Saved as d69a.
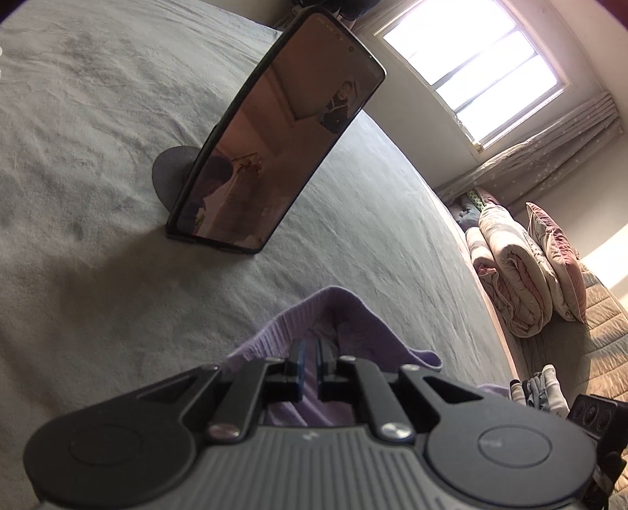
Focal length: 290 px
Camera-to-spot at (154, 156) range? 18.6 centimeters
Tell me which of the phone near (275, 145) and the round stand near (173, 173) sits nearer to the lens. The phone
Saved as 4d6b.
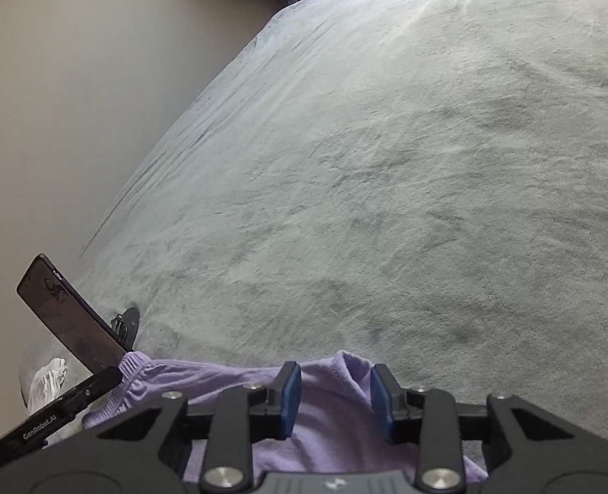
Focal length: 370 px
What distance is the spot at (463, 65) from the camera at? 31.5 centimeters
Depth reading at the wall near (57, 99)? 133.4 centimeters
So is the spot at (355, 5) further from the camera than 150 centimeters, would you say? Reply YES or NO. NO
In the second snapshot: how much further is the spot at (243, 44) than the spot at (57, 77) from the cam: 72.9 centimeters
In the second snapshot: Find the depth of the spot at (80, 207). 144.5 centimeters
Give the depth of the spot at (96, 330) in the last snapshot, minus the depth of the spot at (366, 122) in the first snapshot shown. -74.9 centimeters
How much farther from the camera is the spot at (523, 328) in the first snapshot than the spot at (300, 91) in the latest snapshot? 53.6 centimeters
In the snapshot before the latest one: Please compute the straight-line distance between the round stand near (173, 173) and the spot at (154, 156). 2.2 centimeters
